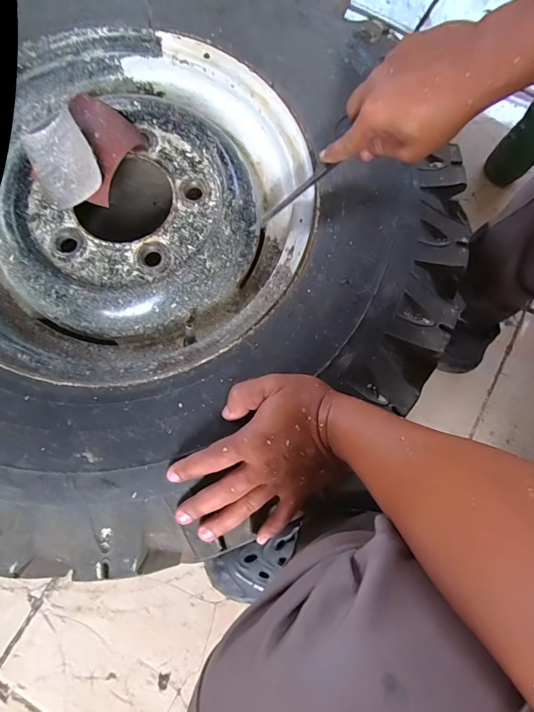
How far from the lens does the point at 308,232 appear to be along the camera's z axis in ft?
1.389

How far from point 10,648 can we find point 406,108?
71.8 cm

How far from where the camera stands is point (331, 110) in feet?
1.428

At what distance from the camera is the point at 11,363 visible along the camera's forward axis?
37.8 centimetres

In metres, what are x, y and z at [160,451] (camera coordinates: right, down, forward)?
(-0.092, 0.083, 0.332)

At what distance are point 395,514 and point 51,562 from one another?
30.9cm

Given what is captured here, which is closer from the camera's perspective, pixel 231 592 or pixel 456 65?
pixel 456 65

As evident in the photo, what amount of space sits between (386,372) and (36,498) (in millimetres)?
330

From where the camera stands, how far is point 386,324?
374 mm

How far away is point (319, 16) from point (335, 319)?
370 millimetres

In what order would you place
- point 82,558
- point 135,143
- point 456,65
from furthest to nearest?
1. point 135,143
2. point 82,558
3. point 456,65

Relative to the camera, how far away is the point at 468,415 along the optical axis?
0.572 m

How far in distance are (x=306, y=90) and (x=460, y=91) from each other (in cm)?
23.2

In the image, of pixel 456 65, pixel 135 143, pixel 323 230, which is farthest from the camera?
pixel 135 143

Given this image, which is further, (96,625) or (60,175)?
(96,625)

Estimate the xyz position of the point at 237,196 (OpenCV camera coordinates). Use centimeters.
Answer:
(-3.4, -18.4, 44.2)

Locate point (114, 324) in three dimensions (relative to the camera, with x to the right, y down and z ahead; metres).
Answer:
(-0.167, -0.034, 0.419)

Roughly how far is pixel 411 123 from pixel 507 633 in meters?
0.323

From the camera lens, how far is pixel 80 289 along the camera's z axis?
0.405 metres

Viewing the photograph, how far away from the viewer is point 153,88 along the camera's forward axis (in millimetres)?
513

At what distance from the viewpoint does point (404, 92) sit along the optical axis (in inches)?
11.40

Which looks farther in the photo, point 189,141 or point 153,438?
point 189,141

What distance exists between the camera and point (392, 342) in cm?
37.4
